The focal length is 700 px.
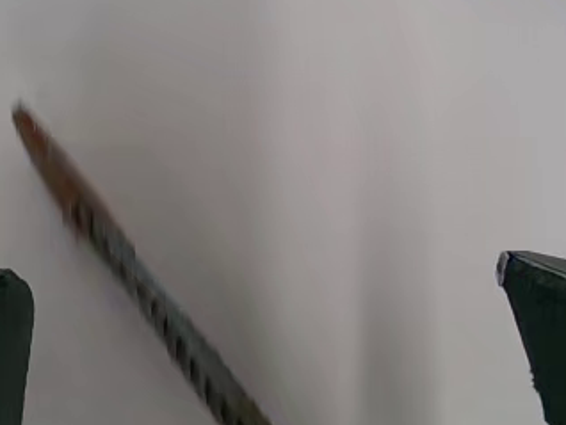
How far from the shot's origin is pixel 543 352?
3.62 inches

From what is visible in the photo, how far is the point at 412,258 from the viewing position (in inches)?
6.76

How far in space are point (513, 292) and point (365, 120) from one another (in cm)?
9.1

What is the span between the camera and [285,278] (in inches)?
6.70

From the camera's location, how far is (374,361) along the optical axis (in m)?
0.163

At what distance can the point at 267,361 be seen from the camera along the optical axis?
0.531ft

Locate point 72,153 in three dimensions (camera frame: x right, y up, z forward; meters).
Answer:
(-0.056, 0.016, 0.181)

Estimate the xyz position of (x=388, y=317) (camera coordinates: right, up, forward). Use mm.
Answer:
(24, -25, 167)

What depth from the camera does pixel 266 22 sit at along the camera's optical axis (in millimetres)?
194

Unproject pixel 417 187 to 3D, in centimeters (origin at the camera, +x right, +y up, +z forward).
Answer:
(3.3, 0.6, 17.8)

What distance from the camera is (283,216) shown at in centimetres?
17.5

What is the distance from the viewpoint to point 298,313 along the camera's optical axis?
167mm

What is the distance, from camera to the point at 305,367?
162 millimetres
